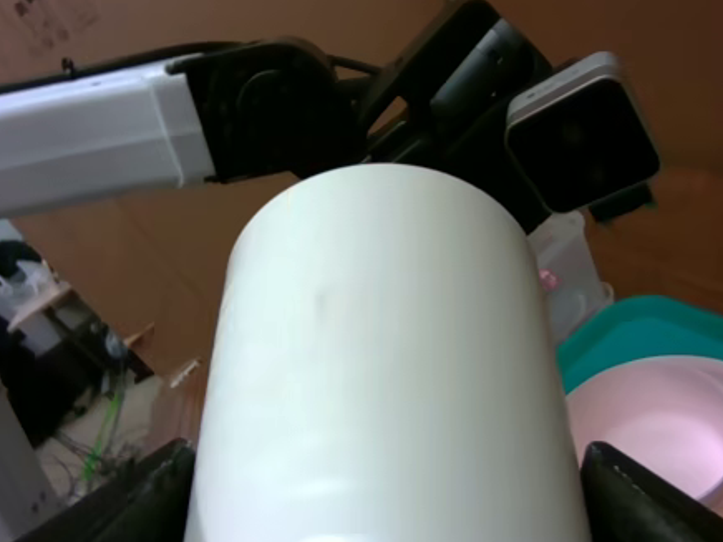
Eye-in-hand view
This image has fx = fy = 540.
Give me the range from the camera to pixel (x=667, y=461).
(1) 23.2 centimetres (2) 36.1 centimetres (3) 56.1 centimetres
2
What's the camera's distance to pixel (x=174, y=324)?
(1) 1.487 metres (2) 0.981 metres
2
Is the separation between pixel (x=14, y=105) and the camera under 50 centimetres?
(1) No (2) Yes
2
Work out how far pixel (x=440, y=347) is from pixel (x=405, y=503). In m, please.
0.024 metres
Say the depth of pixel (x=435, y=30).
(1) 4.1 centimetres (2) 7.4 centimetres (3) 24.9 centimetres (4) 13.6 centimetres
3
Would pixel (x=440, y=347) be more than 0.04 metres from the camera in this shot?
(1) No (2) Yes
2
